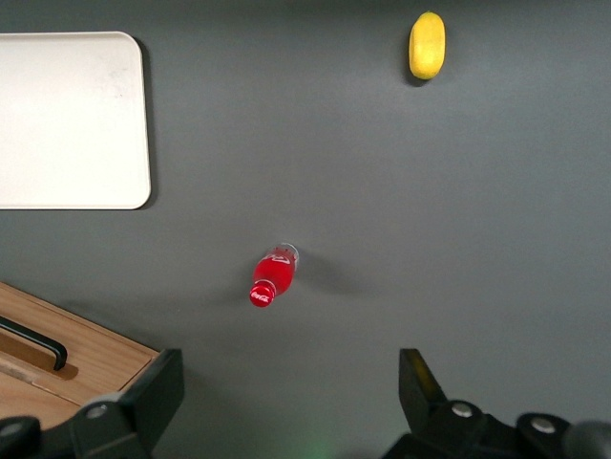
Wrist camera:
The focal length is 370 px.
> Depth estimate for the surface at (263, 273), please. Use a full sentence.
From where the picture was taken, the surface at (263, 273) is about 46.3 centimeters away.
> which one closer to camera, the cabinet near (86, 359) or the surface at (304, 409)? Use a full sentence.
In the depth comparison of the cabinet near (86, 359) and the surface at (304, 409), the closer one is the cabinet near (86, 359).
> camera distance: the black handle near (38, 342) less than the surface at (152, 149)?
yes
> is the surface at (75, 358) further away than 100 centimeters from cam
no
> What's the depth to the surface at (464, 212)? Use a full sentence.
The surface at (464, 212) appears at a camera distance of 58.4 centimeters.
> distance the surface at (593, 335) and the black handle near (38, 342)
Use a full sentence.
As the crow flies, the surface at (593, 335) to the black handle near (38, 342) is 85.3 centimeters.
